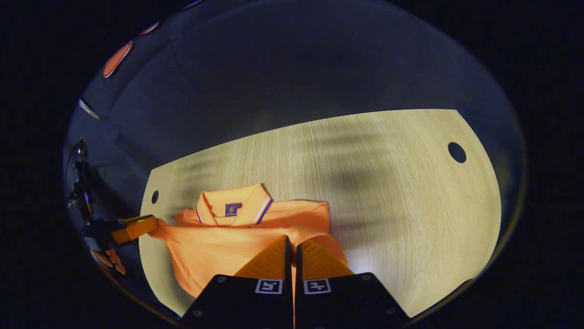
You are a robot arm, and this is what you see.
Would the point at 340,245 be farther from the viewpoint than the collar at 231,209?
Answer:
no
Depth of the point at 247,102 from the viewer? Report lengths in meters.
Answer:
~0.248 m
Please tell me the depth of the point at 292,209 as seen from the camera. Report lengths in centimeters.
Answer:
~22.5 cm
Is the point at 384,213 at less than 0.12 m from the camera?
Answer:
no
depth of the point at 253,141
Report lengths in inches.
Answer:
~13.3 in
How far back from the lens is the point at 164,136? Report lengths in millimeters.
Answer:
~296 mm
